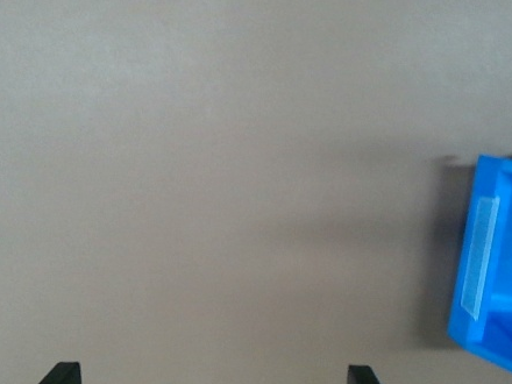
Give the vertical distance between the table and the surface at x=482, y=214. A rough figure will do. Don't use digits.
Four centimetres
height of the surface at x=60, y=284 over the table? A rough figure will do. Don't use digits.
Zero centimetres
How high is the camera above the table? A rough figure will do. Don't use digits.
Fifty-seven centimetres
